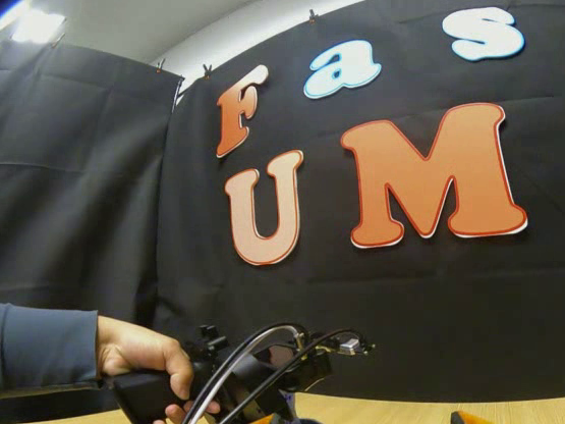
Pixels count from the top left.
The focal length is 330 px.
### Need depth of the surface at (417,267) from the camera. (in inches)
approximately 22.6 inches

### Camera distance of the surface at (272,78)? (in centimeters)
approximately 99.5 centimeters

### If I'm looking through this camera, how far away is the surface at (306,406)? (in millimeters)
approximately 576 millimeters

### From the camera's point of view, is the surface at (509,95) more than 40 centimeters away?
yes

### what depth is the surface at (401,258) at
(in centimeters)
approximately 60.1 centimeters

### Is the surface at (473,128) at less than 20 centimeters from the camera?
no

